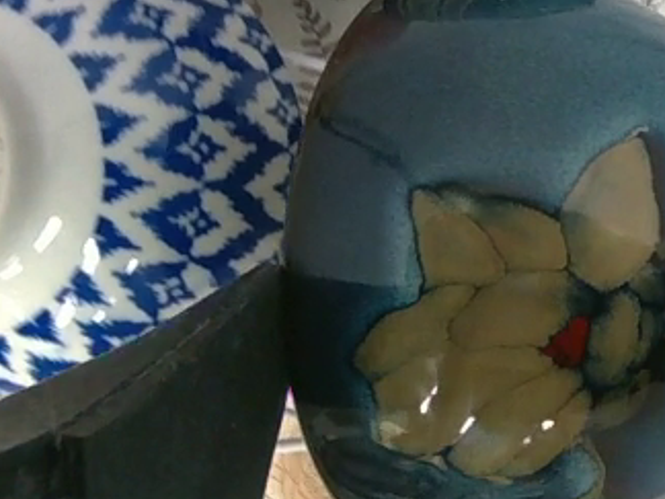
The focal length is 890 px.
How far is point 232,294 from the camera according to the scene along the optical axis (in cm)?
13.3

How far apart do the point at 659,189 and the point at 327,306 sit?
54 millimetres

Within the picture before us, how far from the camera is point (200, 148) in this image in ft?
0.628

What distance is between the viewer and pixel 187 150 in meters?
0.190

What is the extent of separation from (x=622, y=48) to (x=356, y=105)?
0.045 m

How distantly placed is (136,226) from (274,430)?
6.4 cm

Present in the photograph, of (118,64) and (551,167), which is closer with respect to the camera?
(551,167)

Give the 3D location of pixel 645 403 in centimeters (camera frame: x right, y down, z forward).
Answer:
(4.8, 2.4, 13.3)

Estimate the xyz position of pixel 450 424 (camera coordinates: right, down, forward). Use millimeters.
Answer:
(18, 26, 133)

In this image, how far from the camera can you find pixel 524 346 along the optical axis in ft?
0.425

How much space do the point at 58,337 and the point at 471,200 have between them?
101mm

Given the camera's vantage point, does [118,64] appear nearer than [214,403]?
No

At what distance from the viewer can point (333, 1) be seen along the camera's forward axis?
28.5 centimetres

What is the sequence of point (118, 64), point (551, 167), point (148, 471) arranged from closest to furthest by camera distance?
point (148, 471)
point (551, 167)
point (118, 64)

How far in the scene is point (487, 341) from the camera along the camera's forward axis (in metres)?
0.130

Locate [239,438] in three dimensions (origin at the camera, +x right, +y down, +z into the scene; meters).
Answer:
(-0.012, 0.025, 0.125)

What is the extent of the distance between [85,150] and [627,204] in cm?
10.7

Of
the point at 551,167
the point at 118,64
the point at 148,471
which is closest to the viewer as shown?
the point at 148,471

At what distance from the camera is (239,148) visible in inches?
7.80

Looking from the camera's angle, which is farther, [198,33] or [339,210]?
[198,33]

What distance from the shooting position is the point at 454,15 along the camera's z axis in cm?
14.7

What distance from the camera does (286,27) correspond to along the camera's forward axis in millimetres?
285

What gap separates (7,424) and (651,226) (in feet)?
0.288
